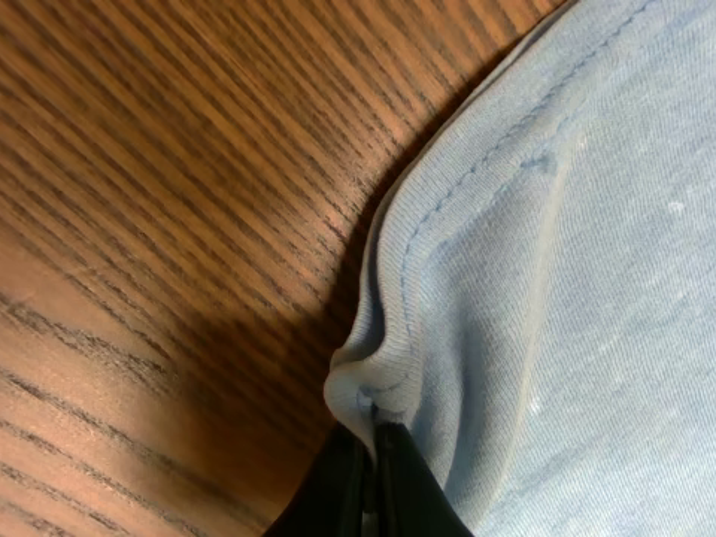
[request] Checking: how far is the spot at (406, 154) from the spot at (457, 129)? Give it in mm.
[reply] ~10mm
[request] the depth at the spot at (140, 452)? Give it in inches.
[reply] 3.6in.
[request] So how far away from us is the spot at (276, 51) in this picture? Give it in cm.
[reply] It's about 8.2cm away.
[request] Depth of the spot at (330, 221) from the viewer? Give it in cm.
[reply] It's 9.0cm away.
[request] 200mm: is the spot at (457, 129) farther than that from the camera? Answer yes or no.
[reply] No
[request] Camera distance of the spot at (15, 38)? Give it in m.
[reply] I'd estimate 0.076m.
